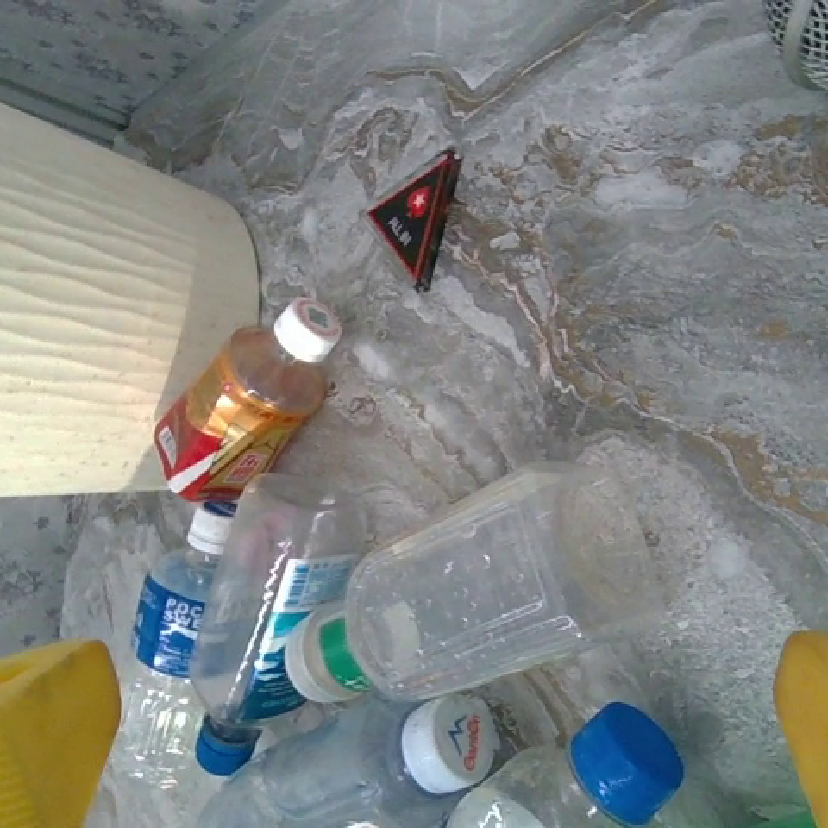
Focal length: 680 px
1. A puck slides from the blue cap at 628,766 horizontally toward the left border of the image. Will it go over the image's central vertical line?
yes
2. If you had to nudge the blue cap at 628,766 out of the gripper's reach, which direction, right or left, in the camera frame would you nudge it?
right
